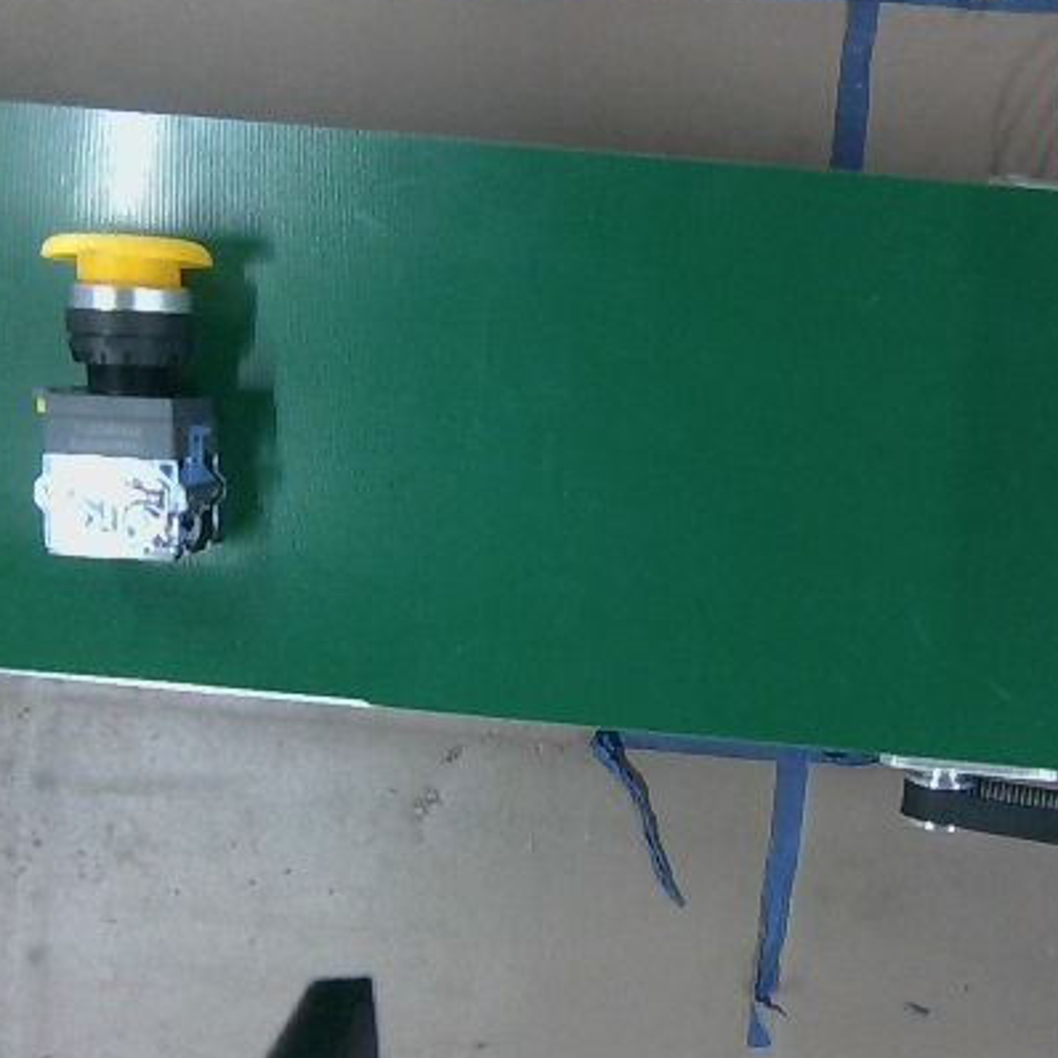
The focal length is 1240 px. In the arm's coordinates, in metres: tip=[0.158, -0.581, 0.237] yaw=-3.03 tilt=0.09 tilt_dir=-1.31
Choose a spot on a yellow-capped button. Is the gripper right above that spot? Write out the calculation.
Yellow-capped button: at (107, 256)
Spot straight below the gripper: (704, 718)
Offset right in the picture ≈ -0.148 m
Offset up in the picture ≈ 0.133 m
Picture right, in the arm's axes = (cos(yaw), sin(yaw)) = (cos(-3.03), sin(-3.03)) = (-0.994, -0.111)
Picture up, in the arm's axes = (-sin(yaw), cos(yaw)) = (0.111, -0.994)
Move = offset right × picture right + offset up × picture up = -0.148 × (-0.994, -0.111) + 0.133 × (0.111, -0.994) = (0.162, -0.116) m
Target = tip + move = (0.158, -0.581) + (0.162, -0.116) = (0.320, -0.697) m
Length of the move = √(0.162² + (-0.116)²) = 0.199 m
Lined up (within 0.02 m)? 0.199 ≥ 0.02, so no
